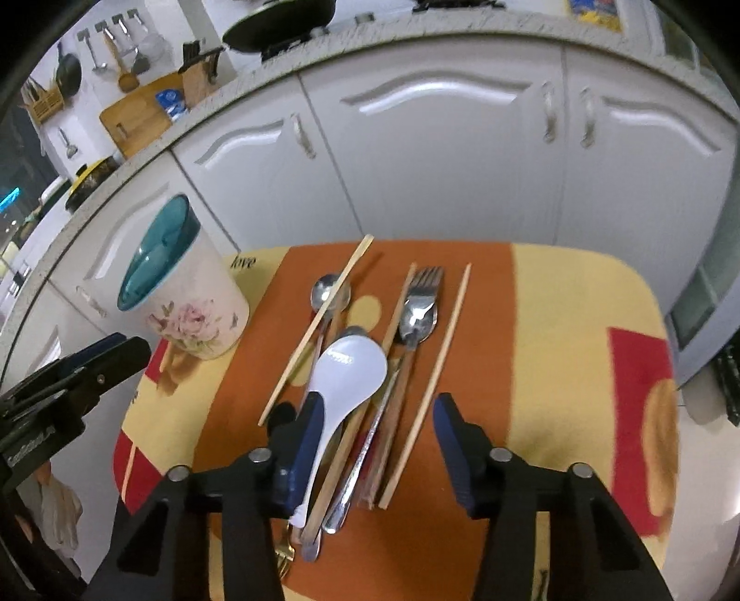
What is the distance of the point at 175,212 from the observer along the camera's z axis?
229 millimetres

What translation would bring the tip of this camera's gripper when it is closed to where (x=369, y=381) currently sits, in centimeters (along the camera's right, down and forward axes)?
(-0.3, 0.0, 6.2)

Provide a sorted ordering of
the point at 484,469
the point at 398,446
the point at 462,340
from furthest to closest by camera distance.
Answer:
the point at 462,340 → the point at 398,446 → the point at 484,469

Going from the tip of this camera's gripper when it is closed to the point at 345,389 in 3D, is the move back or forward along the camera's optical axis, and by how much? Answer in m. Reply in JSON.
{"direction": "forward", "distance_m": 0.064}

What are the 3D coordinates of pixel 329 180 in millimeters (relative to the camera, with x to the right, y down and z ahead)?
(-91, -316, 549)

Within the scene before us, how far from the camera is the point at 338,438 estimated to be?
7.54 inches

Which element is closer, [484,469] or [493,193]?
[484,469]

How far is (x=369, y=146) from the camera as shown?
0.456 m

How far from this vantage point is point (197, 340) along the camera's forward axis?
0.802 feet

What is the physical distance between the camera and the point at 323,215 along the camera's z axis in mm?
642

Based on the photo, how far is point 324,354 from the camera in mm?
214

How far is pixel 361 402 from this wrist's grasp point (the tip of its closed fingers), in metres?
0.056

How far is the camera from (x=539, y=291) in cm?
21.3

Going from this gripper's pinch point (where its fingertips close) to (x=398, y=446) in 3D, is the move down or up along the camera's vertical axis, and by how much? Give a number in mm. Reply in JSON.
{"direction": "down", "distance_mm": 43}

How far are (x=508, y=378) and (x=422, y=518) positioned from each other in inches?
4.38

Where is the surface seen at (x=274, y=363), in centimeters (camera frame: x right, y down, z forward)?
(-8.9, 3.2, 24.8)

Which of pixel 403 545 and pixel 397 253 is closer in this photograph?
pixel 403 545

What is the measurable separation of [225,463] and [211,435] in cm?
3.4

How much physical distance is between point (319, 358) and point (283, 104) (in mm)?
504

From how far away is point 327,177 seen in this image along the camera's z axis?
0.542 metres

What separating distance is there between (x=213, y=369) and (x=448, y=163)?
492 millimetres

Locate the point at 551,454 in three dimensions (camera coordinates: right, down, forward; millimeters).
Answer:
(115, 81, 144)

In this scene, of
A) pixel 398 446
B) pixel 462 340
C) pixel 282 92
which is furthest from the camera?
pixel 282 92

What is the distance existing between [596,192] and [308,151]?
0.572m

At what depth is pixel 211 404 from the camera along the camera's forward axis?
0.241 m

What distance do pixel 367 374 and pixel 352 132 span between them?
1.524 feet

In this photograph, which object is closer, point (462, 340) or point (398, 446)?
point (398, 446)
